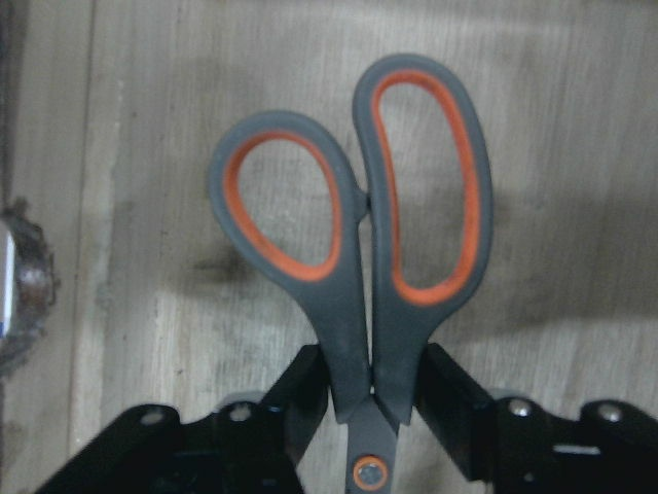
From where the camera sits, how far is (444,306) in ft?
0.421

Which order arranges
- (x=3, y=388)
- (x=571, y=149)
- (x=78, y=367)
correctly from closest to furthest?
(x=3, y=388) → (x=78, y=367) → (x=571, y=149)

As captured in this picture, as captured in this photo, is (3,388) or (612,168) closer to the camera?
(3,388)

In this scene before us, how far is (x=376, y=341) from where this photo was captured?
0.126 meters

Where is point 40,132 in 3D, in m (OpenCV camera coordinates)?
(-0.074, -0.029, 0.120)

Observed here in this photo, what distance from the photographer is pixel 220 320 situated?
0.185 meters

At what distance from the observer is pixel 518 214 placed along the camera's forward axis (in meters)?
0.178

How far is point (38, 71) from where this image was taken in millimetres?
117

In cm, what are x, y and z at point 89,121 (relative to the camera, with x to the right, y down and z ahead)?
(-6.9, -3.5, 13.4)

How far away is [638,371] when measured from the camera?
18.0cm

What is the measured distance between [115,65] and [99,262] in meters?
0.059

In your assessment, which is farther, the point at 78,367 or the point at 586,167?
the point at 586,167

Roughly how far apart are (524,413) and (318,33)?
0.484ft

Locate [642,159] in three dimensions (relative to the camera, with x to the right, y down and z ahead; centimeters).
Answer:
(11.6, -3.3, 17.7)

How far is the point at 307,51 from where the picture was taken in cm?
17.9

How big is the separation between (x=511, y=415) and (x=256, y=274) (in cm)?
11.2

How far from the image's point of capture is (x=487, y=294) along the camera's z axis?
17.9 cm

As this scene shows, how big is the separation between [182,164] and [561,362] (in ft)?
0.532

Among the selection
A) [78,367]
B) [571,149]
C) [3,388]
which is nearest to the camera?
[3,388]

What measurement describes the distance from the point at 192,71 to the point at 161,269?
0.247 ft

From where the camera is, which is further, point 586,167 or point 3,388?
point 586,167

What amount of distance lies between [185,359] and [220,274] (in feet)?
0.118

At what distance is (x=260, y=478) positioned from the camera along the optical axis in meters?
0.078
